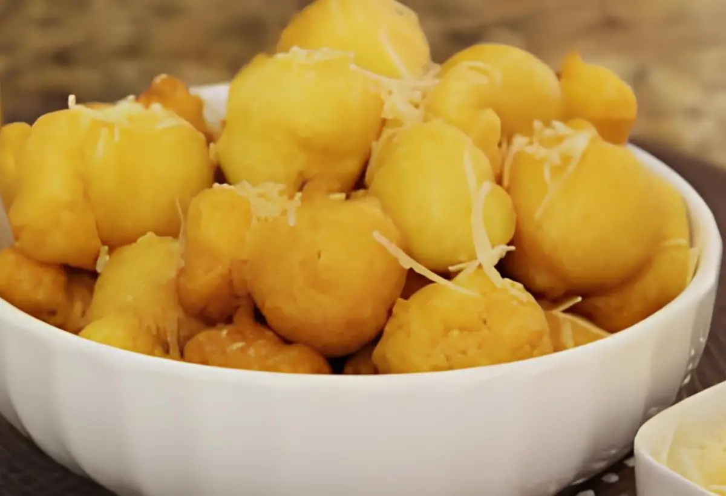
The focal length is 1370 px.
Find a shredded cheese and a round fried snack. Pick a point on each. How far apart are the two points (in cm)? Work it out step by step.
Shredded cheese: at (478, 224), depth ≈ 32.5 cm
Round fried snack: at (105, 179), depth ≈ 34.0 cm
Difference across the image ≈ 9.2 cm
Depth difference = 34.0 - 32.5 = 1.5 cm
Straight-line distance = √(difference across the image² + depth difference²) = √(9.2² + 1.5²) = 9.3 cm
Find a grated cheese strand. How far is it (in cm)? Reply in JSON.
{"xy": [416, 265], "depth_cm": 32.3}
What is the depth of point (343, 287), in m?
0.31
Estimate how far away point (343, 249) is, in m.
0.31
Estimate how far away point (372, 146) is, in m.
0.35
